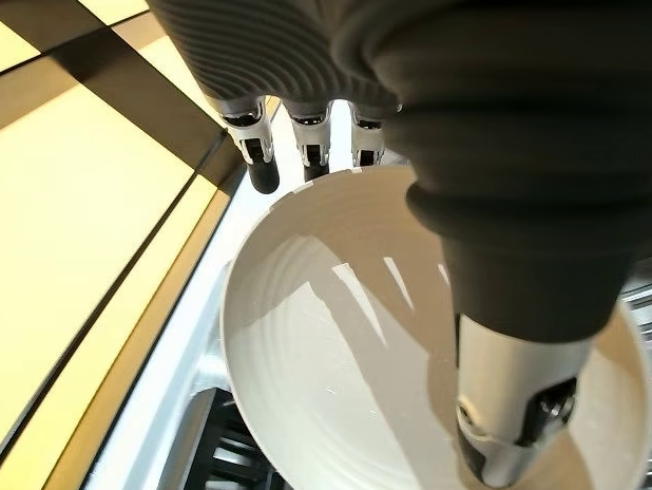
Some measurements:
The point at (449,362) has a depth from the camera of 14 cm.
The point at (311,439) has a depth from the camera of 14 cm.
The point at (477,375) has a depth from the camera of 7 cm.
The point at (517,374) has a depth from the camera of 6 cm.
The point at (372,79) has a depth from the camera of 7 cm.
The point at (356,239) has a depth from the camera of 16 cm.
